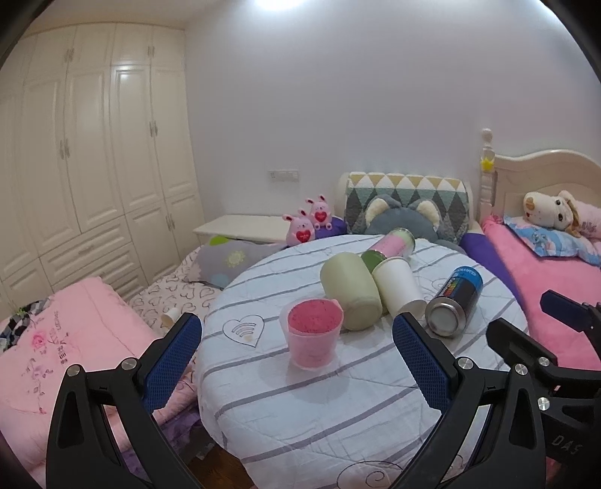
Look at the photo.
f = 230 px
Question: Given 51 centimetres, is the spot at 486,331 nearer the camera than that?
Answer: yep

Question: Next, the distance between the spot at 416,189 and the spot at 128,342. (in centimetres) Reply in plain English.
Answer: Straight-line distance, the spot at 416,189 to the spot at 128,342: 138.3 centimetres.

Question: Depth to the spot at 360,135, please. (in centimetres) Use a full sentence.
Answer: Measured from the camera, the spot at 360,135 is 120.5 centimetres away.

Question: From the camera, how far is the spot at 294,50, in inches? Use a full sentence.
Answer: The spot at 294,50 has a depth from the camera of 44.1 inches.

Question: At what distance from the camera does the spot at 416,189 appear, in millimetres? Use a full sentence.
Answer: The z-distance from the camera to the spot at 416,189 is 1042 millimetres.

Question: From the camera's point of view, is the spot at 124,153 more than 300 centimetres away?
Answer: nope

